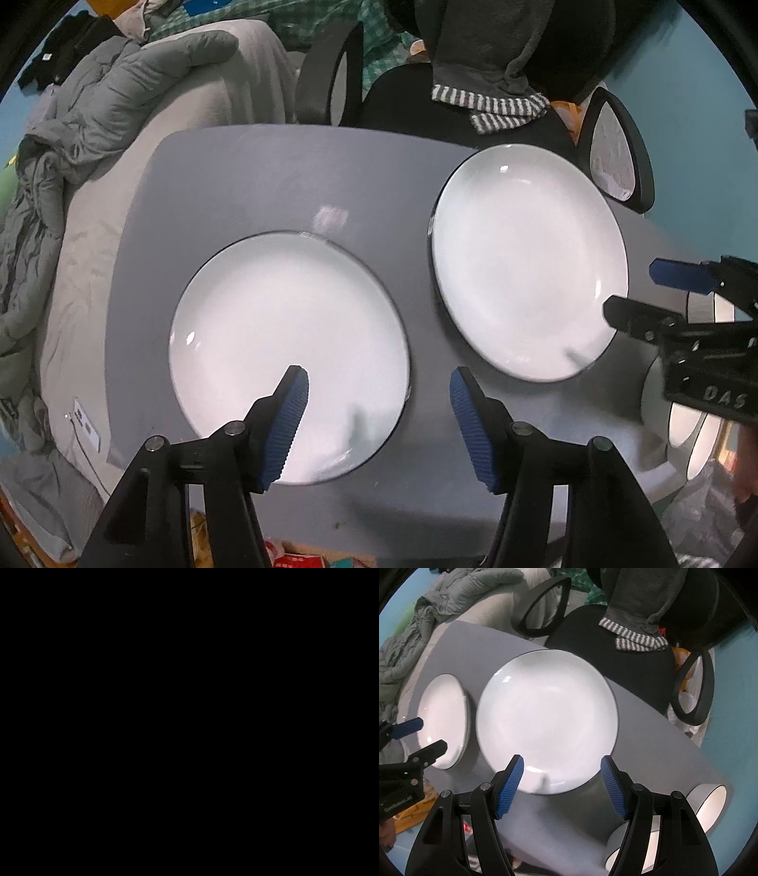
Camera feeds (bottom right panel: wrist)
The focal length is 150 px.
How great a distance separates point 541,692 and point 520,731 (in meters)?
0.06

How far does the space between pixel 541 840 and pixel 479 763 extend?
168 millimetres

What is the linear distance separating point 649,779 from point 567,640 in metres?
0.45

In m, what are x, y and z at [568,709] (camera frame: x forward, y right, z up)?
(0.180, 0.006, 0.014)

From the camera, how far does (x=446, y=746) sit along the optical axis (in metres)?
0.12

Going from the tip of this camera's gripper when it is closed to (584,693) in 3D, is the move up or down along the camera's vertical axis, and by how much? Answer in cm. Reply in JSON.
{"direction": "up", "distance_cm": 7.1}

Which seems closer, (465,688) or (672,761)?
(672,761)

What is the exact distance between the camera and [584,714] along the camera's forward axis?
0.18 metres

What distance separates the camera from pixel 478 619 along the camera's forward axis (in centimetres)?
50.5

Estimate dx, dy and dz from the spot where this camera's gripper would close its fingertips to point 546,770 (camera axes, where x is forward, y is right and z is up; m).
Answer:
(0.046, -0.022, -0.025)

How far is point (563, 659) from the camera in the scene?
0.16 m

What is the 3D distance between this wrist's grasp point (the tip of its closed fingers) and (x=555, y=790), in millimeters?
48

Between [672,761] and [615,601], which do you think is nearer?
[672,761]

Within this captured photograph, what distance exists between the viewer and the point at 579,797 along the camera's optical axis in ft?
0.62

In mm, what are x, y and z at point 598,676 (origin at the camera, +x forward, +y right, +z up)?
(149, 38, 48)

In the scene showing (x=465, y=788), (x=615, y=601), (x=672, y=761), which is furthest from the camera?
(x=615, y=601)

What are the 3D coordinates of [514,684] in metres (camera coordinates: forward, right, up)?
(0.177, -0.063, 0.048)

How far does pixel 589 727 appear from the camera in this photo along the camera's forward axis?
173mm

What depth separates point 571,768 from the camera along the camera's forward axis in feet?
0.56

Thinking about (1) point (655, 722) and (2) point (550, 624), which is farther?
(2) point (550, 624)

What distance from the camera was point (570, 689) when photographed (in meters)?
0.18

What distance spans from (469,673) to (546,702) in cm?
16.4

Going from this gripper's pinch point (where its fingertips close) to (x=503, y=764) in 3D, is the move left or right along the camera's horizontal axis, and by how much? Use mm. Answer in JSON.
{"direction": "left", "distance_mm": 75}

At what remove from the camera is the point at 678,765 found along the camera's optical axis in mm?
177

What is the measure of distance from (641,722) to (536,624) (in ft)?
3.25

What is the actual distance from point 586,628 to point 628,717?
395 mm

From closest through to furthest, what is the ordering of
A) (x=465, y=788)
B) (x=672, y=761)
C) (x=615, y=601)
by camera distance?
(x=672, y=761) < (x=465, y=788) < (x=615, y=601)
